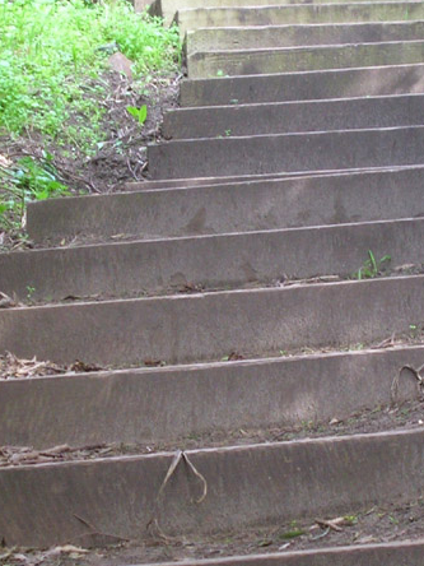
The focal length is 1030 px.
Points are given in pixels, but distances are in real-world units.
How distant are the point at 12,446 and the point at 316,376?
3.16ft

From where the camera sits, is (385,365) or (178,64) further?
(178,64)

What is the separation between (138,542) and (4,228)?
1929 mm

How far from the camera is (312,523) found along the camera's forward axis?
278cm

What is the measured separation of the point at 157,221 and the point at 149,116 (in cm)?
128

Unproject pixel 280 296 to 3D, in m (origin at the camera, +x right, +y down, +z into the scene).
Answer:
(0.24, 0.05, 3.56)

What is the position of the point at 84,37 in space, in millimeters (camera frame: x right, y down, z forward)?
(-737, -1420, 6024)

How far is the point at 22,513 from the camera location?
2819mm

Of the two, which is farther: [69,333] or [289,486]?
[69,333]

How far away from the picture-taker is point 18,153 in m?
4.88

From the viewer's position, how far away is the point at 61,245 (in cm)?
431

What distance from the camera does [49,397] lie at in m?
3.20

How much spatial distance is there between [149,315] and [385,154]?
1.73 meters

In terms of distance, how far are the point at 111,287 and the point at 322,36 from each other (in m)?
2.79

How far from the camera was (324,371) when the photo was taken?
3.21 meters

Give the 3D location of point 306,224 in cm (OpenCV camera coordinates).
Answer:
(39, -24, 432)

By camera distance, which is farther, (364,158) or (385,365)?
(364,158)

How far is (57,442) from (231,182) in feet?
5.43

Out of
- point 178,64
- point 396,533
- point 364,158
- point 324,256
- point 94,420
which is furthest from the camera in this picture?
point 178,64

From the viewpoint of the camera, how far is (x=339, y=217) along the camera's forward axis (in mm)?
4337

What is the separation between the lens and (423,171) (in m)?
4.31

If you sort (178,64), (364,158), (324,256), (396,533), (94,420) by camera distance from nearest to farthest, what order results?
(396,533)
(94,420)
(324,256)
(364,158)
(178,64)

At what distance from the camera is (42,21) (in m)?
6.04
